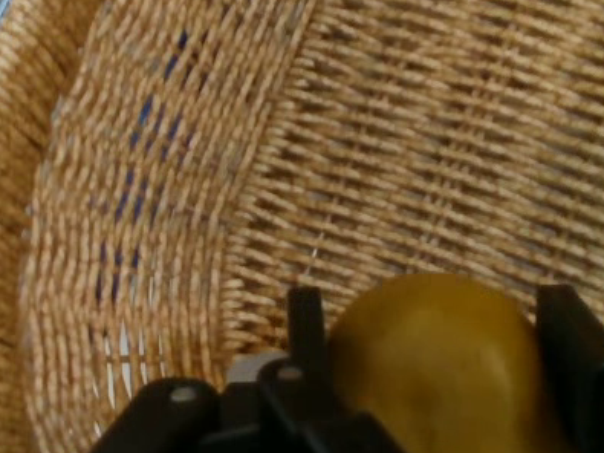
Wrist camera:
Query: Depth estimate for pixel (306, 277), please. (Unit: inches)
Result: 9.7 in
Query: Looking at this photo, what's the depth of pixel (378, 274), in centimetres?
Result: 24.5 cm
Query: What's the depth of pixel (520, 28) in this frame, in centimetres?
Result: 24.9 cm
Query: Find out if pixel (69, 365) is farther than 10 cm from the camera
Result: Yes
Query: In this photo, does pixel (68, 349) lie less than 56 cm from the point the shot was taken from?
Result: Yes
